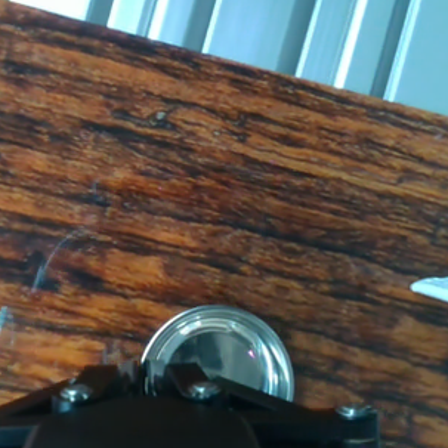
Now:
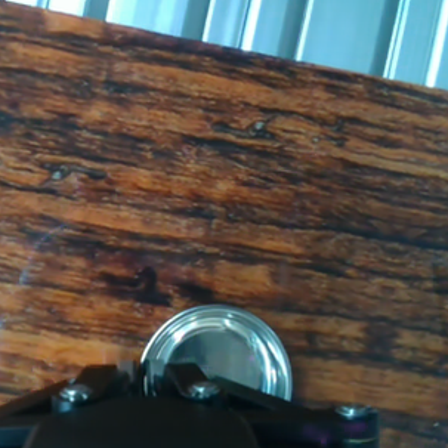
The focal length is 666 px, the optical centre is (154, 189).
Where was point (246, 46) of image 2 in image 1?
[151, 35]
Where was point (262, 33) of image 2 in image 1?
[168, 23]
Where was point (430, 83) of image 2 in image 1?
[339, 84]
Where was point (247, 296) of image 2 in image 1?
[138, 287]
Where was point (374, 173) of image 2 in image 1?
[276, 171]
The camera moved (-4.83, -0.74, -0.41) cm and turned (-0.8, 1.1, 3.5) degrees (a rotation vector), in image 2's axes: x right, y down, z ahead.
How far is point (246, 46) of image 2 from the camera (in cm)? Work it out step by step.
Match in image 1: (151, 35)
Lens distortion: small
Without the rotation = (151, 35) rotated by (0.8, -1.1, -3.5) degrees = (128, 26)
Parallax in x = 128 - 246 = -118 px
Pixels from centre = 128 - 154 = -26 px
Depth = (focal length * move right - pixels from centre * move ahead) / parallax = (666 * (-4.83) - (-26) * (-0.41)) / (-118) = (-3216.78 - 10.66) / (-118) = -3227.44 / (-118) = 27.4 cm
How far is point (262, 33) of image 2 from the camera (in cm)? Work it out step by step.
Match in image 1: (168, 23)
Lens distortion: small
Without the rotation = (168, 23) rotated by (0.8, -1.1, -3.5) degrees = (145, 13)
Parallax in x = 145 - 262 = -117 px
Pixels from centre = 145 - 154 = -9 px
Depth = (focal length * move right - pixels from centre * move ahead) / parallax = (666 * (-4.83) - (-9) * (-0.41)) / (-117) = (-3216.78 - 3.69) / (-117) = -3220.47 / (-117) = 27.5 cm
